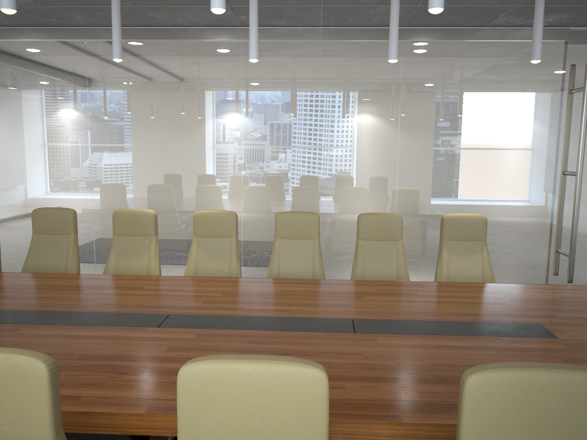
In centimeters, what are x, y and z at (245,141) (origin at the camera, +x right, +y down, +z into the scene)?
(-62, -101, 654)

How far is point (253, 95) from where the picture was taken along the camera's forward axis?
646 cm

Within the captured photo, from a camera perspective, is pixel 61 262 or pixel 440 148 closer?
pixel 61 262

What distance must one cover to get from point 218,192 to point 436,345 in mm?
4292

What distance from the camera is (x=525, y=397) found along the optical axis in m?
1.40

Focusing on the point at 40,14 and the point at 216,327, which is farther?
the point at 40,14

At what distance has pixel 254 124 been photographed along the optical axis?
651cm

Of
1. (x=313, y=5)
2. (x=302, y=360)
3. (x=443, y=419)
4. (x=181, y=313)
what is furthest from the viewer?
(x=313, y=5)

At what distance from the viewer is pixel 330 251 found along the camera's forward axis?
669 cm

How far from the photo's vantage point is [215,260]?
16.0ft

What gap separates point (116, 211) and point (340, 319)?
2.69 metres

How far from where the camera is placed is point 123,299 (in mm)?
3731

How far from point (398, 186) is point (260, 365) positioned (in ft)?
17.6

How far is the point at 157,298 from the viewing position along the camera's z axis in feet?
12.4

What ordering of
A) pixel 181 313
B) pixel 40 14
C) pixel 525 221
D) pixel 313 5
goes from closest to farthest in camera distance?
1. pixel 181 313
2. pixel 313 5
3. pixel 40 14
4. pixel 525 221

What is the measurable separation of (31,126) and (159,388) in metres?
5.50

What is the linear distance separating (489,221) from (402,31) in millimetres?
2639

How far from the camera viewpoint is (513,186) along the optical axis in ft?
21.2

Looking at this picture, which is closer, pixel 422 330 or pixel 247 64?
pixel 422 330

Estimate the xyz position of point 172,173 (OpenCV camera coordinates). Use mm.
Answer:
(-1578, -603, 6648)

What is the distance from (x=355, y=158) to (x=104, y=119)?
3287mm

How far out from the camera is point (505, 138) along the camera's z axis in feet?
21.0

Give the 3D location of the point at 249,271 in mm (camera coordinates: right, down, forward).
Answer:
(-593, 692, 6783)
